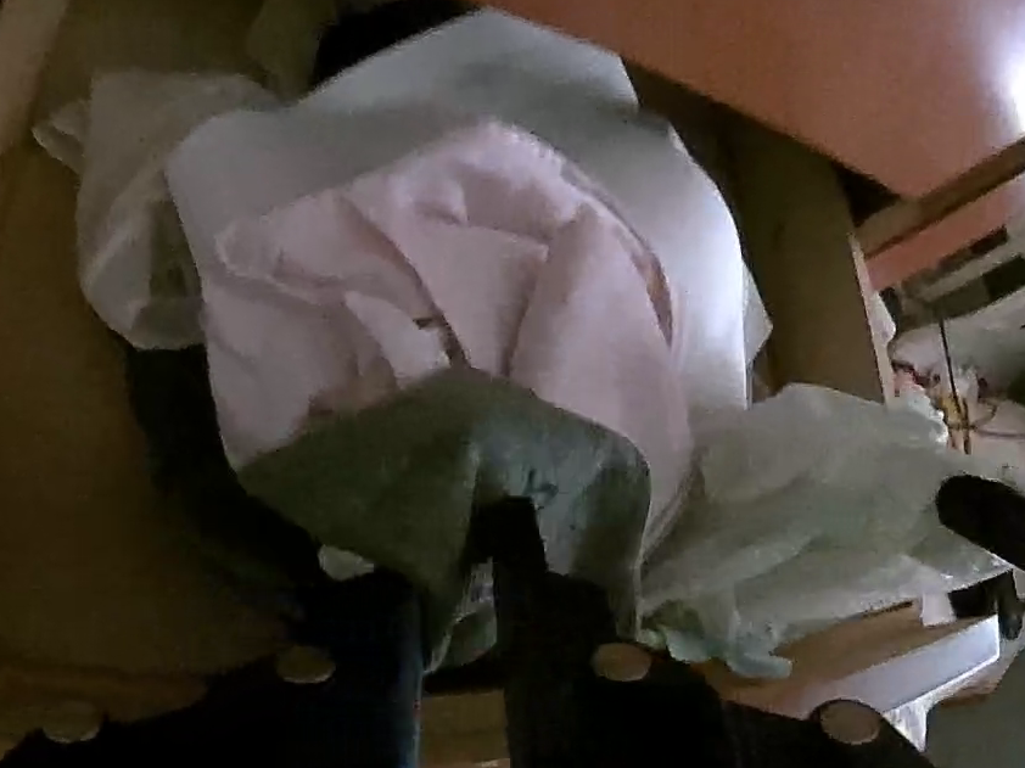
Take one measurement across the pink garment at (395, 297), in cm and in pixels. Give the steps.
Physical size ~ 12.3 cm
Edges: (200, 270), (675, 337)
Apparent size = sqrt((675 - 200)**2 + (337 - 270)**2) = 480 px
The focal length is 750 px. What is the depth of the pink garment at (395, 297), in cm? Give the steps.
Depth = focal length * physical size / apparent size = 750 * 12.3 / 480 = 19.2 cm
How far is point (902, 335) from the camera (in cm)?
71.6
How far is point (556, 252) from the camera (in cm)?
17.8
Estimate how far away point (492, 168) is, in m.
0.180
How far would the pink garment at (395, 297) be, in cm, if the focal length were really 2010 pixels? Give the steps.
Depth = focal length * physical size / apparent size = 2010 * 12.3 / 480 = 51.5 cm
